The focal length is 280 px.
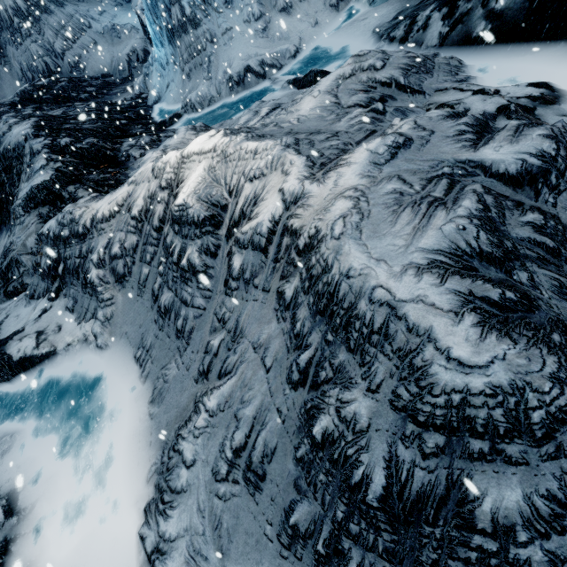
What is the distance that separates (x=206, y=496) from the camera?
9.79 feet

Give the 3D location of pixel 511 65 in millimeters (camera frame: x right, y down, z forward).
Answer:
(4187, -4008, 5203)

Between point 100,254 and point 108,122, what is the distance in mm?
8146

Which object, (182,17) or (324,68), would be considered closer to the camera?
(324,68)

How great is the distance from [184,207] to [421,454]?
13.4ft

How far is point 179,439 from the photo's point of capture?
3.39m

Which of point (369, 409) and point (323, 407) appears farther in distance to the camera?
point (323, 407)

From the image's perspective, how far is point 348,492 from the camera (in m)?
2.03

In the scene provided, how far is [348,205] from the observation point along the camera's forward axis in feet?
8.93

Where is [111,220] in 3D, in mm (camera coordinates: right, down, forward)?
(-3751, -1379, 6172)

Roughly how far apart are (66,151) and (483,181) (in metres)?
10.9

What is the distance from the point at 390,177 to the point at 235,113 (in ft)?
28.2

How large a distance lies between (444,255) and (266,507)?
2.74 m

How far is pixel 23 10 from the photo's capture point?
18031mm

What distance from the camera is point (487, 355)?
1.64 meters

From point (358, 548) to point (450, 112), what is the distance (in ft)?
15.3

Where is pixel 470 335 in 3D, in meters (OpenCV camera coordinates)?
(1.15, 0.32, 1.74)

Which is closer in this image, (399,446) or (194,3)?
(399,446)

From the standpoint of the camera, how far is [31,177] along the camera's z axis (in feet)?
27.9

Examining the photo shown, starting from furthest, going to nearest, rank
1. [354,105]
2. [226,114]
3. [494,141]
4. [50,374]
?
[226,114], [50,374], [354,105], [494,141]

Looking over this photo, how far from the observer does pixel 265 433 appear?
279 centimetres

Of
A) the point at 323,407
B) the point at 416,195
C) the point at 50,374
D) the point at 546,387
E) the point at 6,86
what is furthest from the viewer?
the point at 6,86

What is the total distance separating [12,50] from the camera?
62.8 feet
